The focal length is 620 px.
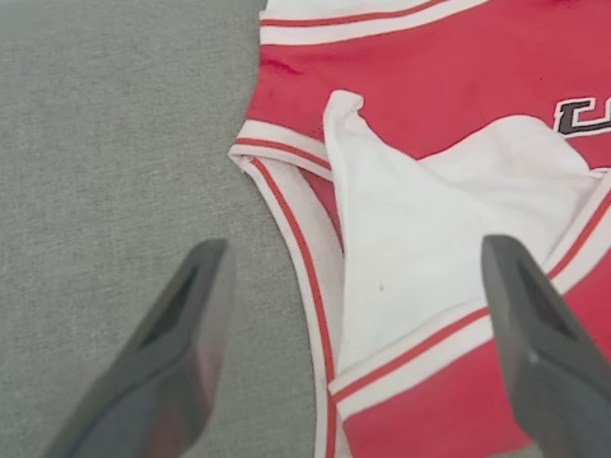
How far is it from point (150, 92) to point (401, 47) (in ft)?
0.43

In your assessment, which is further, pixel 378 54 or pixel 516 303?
pixel 378 54

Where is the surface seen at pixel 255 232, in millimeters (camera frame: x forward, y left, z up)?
(279, 21, -1)

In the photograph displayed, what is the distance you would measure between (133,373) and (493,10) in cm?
30.0

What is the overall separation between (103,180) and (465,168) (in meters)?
0.17

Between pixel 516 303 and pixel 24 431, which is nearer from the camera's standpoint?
pixel 516 303

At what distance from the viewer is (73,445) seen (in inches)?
2.84

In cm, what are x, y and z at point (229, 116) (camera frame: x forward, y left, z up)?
(31.2, 3.6, 5.6)

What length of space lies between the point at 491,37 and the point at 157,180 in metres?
0.18

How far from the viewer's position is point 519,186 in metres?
0.26

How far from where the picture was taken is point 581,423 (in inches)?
2.71

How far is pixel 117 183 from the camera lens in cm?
29.9

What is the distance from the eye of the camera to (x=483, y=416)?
0.693 feet

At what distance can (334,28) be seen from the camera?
31.2 centimetres

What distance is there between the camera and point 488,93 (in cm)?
29.7

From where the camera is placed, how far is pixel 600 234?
0.794 feet

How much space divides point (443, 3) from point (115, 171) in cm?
18.7

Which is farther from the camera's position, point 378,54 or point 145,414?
point 378,54

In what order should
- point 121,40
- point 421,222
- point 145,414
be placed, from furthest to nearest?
point 121,40
point 421,222
point 145,414

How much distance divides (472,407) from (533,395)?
143 millimetres

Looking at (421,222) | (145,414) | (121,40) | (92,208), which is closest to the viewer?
(145,414)

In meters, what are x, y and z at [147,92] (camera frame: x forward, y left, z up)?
(0.327, 0.080, 0.071)

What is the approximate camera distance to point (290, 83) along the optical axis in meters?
0.31
